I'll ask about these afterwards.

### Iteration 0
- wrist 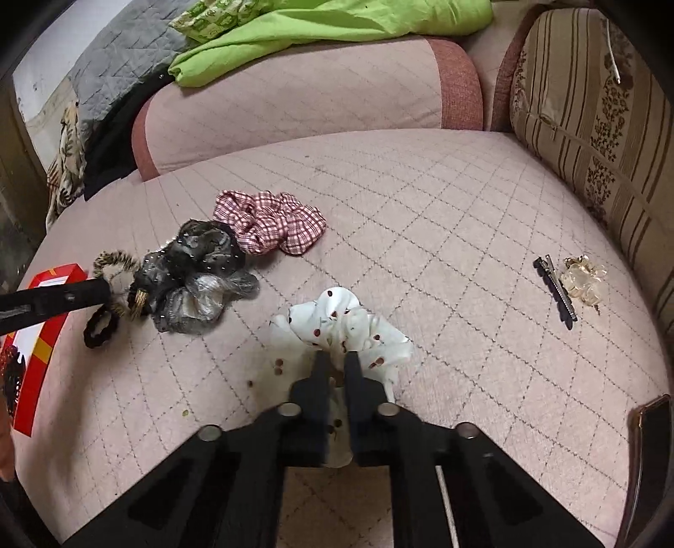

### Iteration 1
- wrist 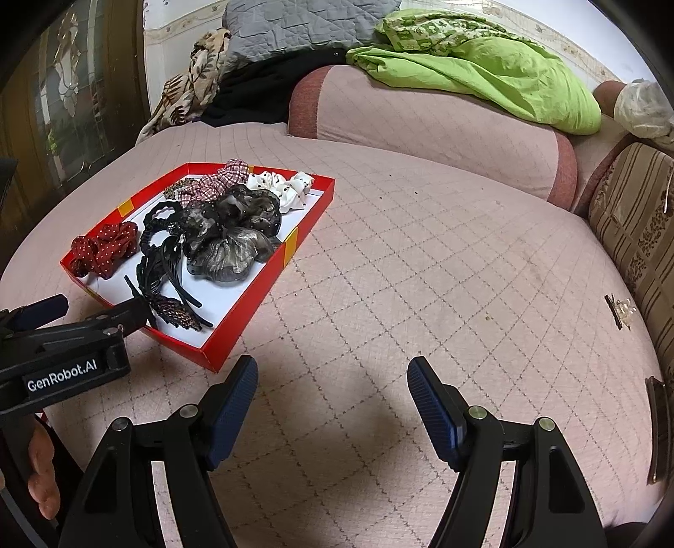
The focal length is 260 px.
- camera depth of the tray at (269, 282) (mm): 210
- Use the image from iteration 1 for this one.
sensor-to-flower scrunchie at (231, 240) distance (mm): 195
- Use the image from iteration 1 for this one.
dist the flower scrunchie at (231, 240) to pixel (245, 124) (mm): 591
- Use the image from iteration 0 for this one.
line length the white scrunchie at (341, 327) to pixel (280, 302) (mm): 66
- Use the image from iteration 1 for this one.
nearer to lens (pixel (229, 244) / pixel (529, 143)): pixel (229, 244)
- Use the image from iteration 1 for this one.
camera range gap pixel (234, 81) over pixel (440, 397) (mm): 483
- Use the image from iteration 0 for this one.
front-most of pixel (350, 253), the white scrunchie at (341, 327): white scrunchie at (341, 327)
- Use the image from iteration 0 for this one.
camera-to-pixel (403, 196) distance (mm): 235
